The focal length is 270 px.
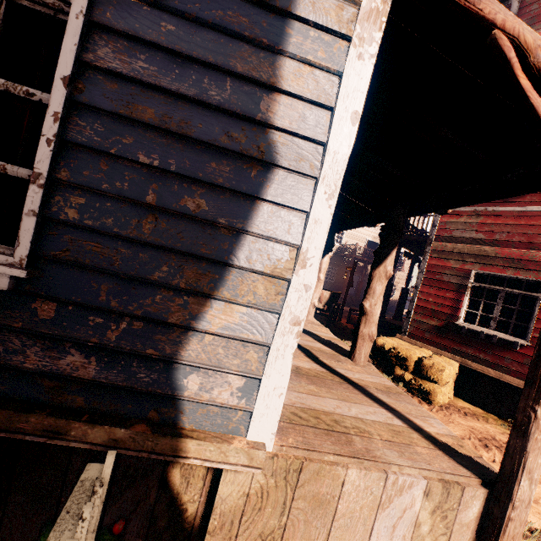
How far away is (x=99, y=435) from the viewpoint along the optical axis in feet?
4.88

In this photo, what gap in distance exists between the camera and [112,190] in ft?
4.93

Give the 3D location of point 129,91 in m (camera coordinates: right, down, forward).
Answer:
(-0.78, -0.99, 1.50)

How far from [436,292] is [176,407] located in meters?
8.14

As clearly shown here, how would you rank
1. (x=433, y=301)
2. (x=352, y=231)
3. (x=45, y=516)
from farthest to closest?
(x=352, y=231)
(x=433, y=301)
(x=45, y=516)

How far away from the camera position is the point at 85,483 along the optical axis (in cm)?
135

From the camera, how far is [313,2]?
1591 mm

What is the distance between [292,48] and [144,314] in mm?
1774

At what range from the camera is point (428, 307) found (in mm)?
7855

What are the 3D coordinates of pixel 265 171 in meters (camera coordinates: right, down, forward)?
(-0.03, -0.60, 1.62)

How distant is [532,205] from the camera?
21.4ft

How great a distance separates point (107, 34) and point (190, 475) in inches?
105

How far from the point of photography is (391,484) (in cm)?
185

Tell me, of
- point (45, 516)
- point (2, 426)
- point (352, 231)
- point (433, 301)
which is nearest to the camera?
point (2, 426)

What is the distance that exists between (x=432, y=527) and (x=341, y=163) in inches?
102

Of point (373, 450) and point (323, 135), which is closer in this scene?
point (323, 135)

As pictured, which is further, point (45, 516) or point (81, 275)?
point (45, 516)

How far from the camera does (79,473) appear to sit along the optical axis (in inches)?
66.7

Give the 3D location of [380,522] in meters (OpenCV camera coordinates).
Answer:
(0.76, 1.73, 1.86)

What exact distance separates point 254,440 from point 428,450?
60.0 inches

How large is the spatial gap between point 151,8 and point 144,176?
2.98 ft

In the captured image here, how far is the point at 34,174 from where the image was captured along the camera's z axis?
1418 mm

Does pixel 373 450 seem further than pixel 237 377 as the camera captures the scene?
Yes
